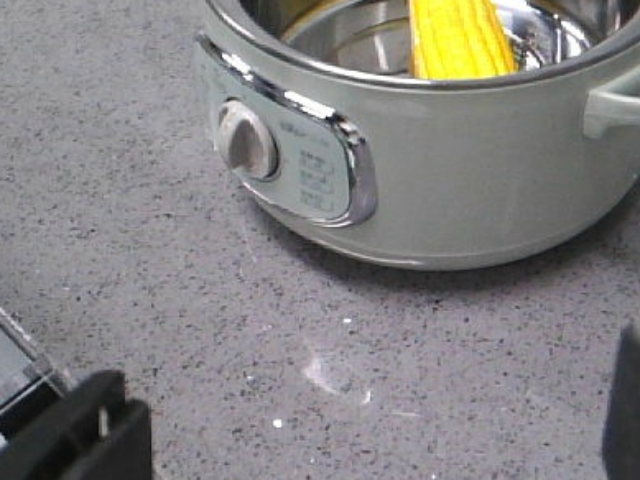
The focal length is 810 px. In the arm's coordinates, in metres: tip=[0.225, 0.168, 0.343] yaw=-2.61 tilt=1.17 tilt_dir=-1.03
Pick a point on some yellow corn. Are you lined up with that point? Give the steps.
Yellow corn: at (459, 12)
Where the gripper would land if lowered straight down: below the picture
Error right in the picture: about 0.046 m
Error up in the picture: about 0.316 m
Picture right, in the arm's axes = (cos(yaw), sin(yaw)) = (cos(-2.61), sin(-2.61)) = (-0.862, -0.507)
Picture up, in the arm's axes = (-sin(yaw), cos(yaw)) = (0.507, -0.862)
Move = error right * picture right + error up * picture up = 0.046 * (-0.862, -0.507) + 0.316 * (0.507, -0.862) = (0.121, -0.296) m
New position = tip + move = (0.225, 0.168) + (0.121, -0.296) = (0.346, -0.128) m
Distance to move = sqrt(0.121^2 + (-0.296)^2) = 0.320 m
Lined up (within 0.02 m)? 0.320 >= 0.02, so no
